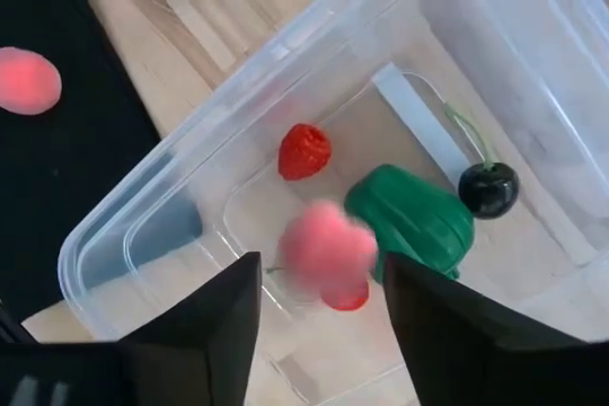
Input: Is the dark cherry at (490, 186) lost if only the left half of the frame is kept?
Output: yes
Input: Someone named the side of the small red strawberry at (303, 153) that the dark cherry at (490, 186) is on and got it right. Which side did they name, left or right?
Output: right
